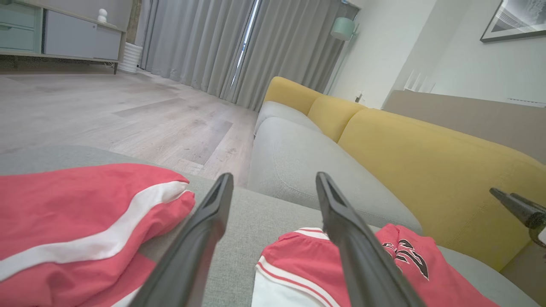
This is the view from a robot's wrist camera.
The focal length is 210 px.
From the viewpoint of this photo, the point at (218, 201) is 3.1 inches away.
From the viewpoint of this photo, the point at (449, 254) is 19.0 inches away.
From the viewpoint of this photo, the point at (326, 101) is 87.3 inches away.
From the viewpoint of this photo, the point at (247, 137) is 78.8 inches away.
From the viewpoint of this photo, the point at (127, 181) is 8.9 inches away.
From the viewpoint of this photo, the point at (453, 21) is 60.3 inches away.
